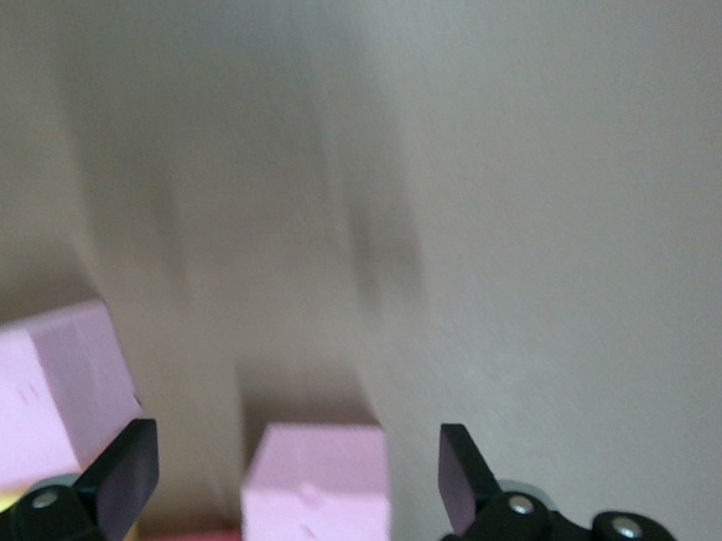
Is the gap between the fingertips and the pink block near <312, 490> smaller than 1 inch?
(A) Yes (B) No
-> B
